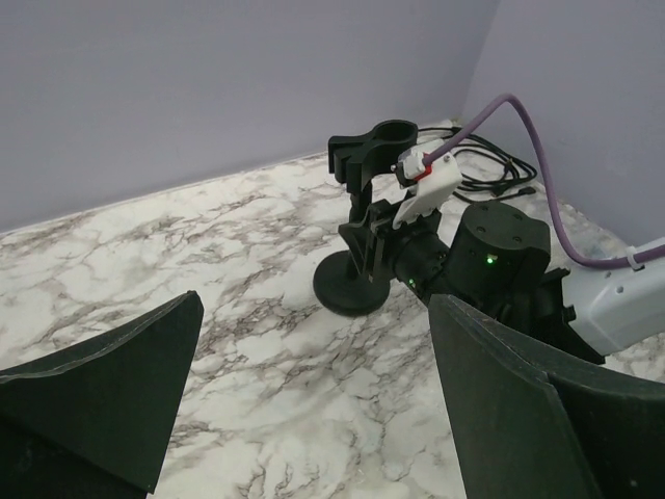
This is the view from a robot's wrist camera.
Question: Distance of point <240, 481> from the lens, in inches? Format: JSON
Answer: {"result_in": 16.0}

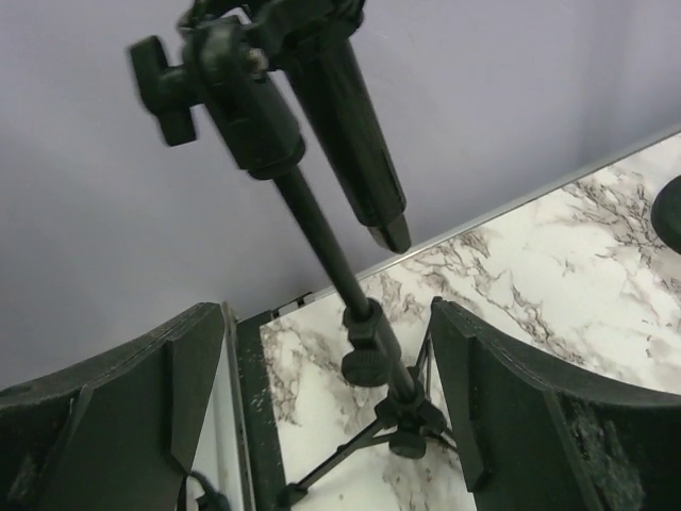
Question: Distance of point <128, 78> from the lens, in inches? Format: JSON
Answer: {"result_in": 11.5}

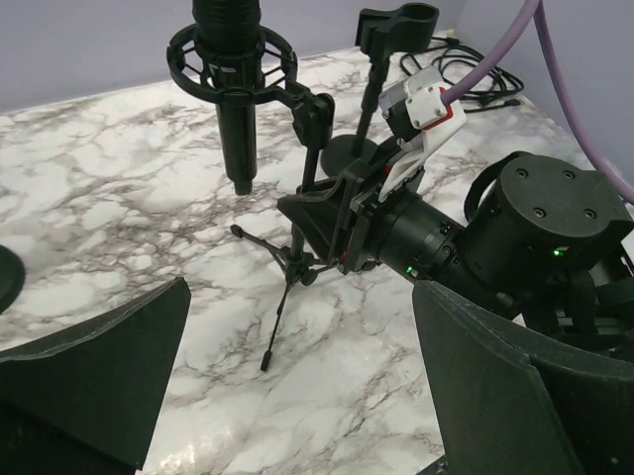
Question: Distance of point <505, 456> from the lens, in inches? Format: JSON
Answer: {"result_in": 3.1}

